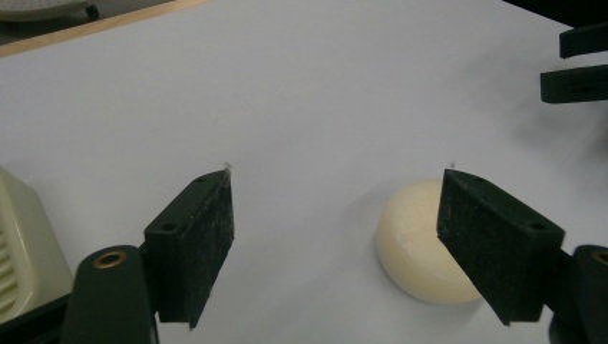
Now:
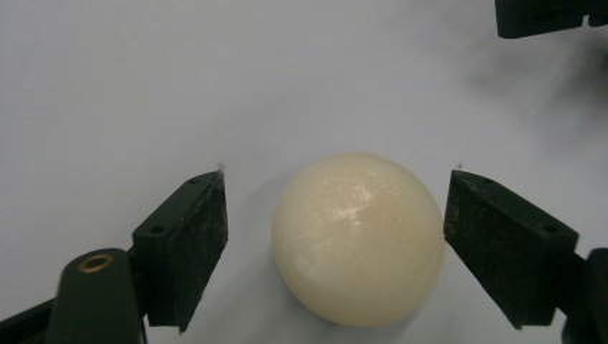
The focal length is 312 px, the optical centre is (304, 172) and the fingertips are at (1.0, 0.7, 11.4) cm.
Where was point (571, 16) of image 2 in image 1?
[602, 92]
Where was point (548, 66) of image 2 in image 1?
[583, 128]
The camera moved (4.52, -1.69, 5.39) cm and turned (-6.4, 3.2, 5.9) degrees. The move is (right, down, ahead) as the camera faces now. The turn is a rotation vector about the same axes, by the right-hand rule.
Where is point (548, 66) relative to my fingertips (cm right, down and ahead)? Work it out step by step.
In image 1: (583, 128)
Lens distortion: small
With the camera's turn undone = (583, 128) rotated by (6.4, -3.2, -5.9) degrees = (552, 67)
Parallax in x = 552 - 548 = 4 px, too small to triangulate
Depth ≈ 21.4 cm
Right of the camera ≈ 16.9 cm
Down from the camera ≈ -7.3 cm
From the fingertips = (right, down, depth) - fingertips = (16.9, -7.3, 21.4) - (1.0, 0.7, 11.4) = (15.9, -8.0, 10.0) cm
Between the fingers? no
